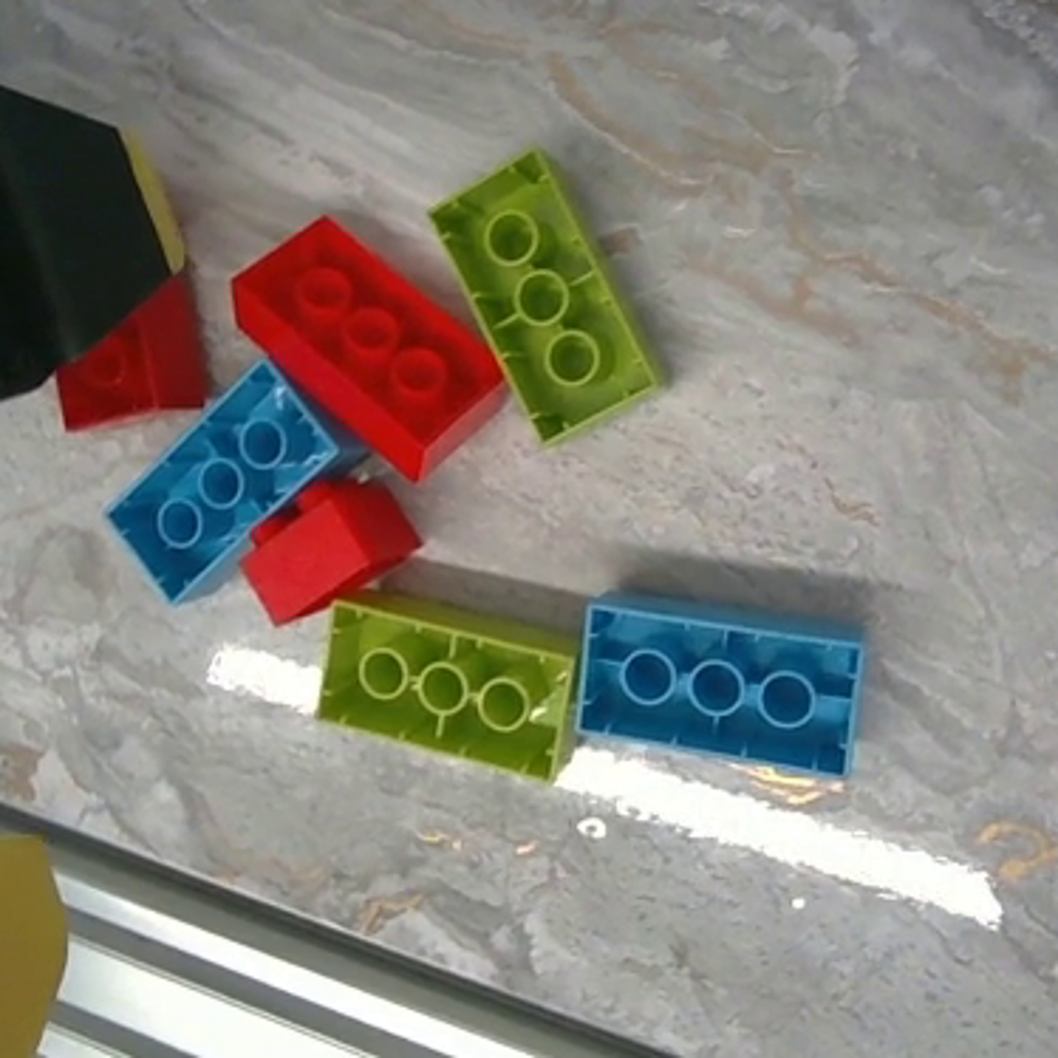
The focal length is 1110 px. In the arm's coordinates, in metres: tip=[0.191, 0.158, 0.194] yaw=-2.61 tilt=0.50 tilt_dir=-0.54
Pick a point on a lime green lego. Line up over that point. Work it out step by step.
Lime green lego: pixel (550, 309)
Where the gripper would land: (791, 597)
Offset right in the image ≈ -0.054 m
Offset up in the image ≈ 0.071 m
Image right, in the arm's axes = (cos(yaw), sin(yaw)) = (cos(-2.61), sin(-2.61)) = (-0.862, -0.507)
Image up, in the arm's axes = (-sin(yaw), cos(yaw)) = (0.507, -0.862)
Move = offset right · image right + offset up · image up = -0.054 · (-0.862, -0.507) + 0.071 · (0.507, -0.862) = (0.083, -0.034) m
Goal = tip + move = (0.191, 0.158) + (0.083, -0.034) = (0.274, 0.124) m
Length of the move = √(0.083² + (-0.034)²) = 0.090 m
Lined up already (within 0.02 m)? 0.090 ≥ 0.02, so no
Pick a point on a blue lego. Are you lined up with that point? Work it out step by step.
Blue lego: pixel (677, 671)
Where the gripper would land: (791, 597)
Offset right in the image ≈ -0.025 m
Offset up in the image ≈ -0.014 m
Image right, in the arm's axes = (cos(yaw), sin(yaw)) = (cos(-2.61), sin(-2.61)) = (-0.862, -0.507)
Image up, in the arm's axes = (-sin(yaw), cos(yaw)) = (0.507, -0.862)
Move = offset right · image right + offset up · image up = -0.025 · (-0.862, -0.507) + (-0.014) · (0.507, -0.862) = (0.014, 0.025) m
Goal = tip + move = (0.191, 0.158) + (0.014, 0.025) = (0.205, 0.183) m
Length of the move = √(0.014² + 0.025²) = 0.029 m
Lined up (within 0.02 m)? 0.029 ≥ 0.02, so no
